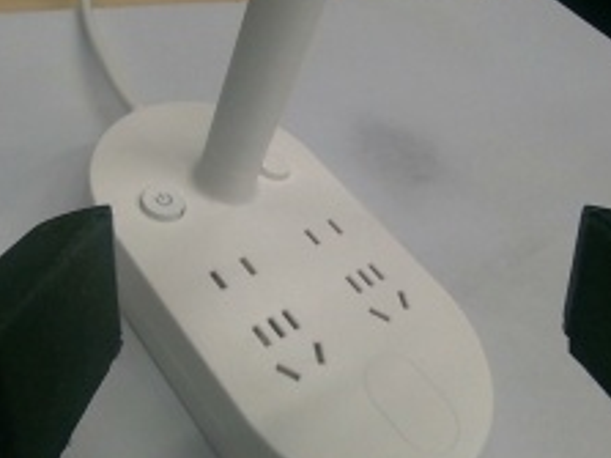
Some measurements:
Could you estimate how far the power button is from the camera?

21cm from the camera.

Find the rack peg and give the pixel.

I'd need a view that shows the rack peg, and this one doesn't.

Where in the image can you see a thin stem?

x=272, y=47

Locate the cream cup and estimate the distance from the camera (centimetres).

I don't see the cream cup anywhere in the frame.

